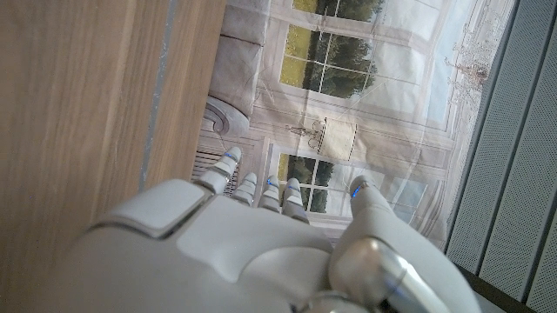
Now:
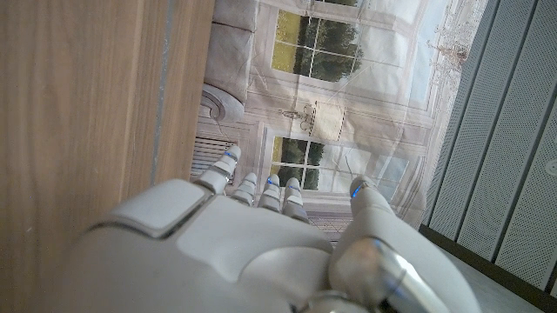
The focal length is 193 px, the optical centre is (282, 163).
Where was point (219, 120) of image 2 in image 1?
[223, 134]
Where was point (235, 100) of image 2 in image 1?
[240, 114]
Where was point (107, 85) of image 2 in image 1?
[78, 84]
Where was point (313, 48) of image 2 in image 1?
[324, 63]
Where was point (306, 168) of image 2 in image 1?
[314, 188]
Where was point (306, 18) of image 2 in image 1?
[317, 33]
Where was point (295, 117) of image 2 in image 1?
[303, 134]
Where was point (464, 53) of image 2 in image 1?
[484, 72]
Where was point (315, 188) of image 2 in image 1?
[323, 210]
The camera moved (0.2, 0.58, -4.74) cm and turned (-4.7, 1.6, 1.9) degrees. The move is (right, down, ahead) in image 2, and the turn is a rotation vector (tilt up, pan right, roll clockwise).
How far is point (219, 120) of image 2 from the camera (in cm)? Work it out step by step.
Same point in image 1: (223, 134)
Lens distortion: small
With the camera's turn undone = (223, 134) rotated by (4.7, -1.6, -1.9) degrees = (215, 119)
Shift in x = 215 - 219 = -4 px, too small to triangulate
Estimated depth ≈ 61.1 cm
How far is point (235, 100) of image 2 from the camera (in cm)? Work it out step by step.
Same point in image 1: (240, 114)
Lens distortion: small
With the camera's turn undone = (240, 114) rotated by (4.7, -1.6, -1.9) degrees = (231, 98)
Shift in x = 231 - 235 = -4 px, too small to triangulate
Estimated depth ≈ 61.0 cm
